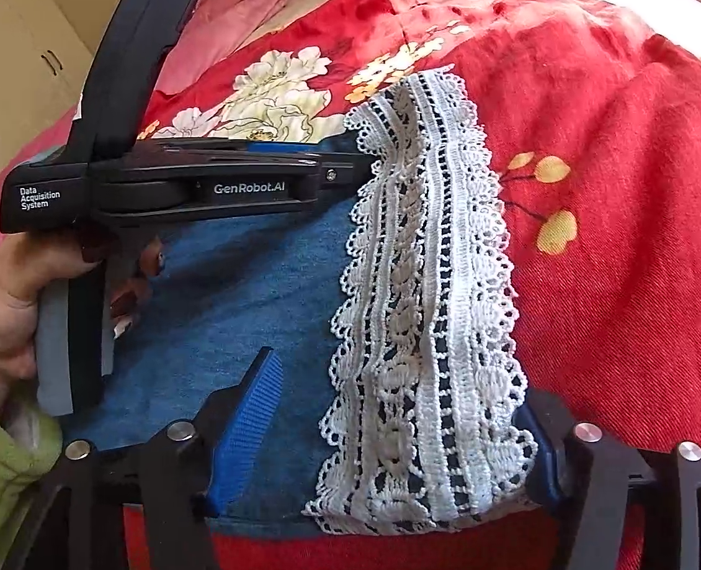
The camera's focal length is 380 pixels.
The spot at pixel (x=257, y=77) sits 41.2 cm from the camera.
The camera is separated from the spot at pixel (x=519, y=42) by 18.9 cm.
The z-distance from the camera to the spot at pixel (x=210, y=554) is 4.8 cm.
Looking through the camera, the spot at pixel (x=499, y=347) is about 9.3 cm away.
Comparing how far the spot at pixel (x=214, y=441) and the spot at pixel (x=89, y=349) are from the camera, the nearer is the spot at pixel (x=214, y=441).
The depth at the spot at pixel (x=90, y=200) is 10.6 cm.
The 3D distance between the spot at pixel (x=499, y=347) and the spot at pixel (x=89, y=349) comes to 17.5 cm.
The distance of the spot at pixel (x=210, y=554) from the spot at pixel (x=519, y=42) is about 27.5 cm.
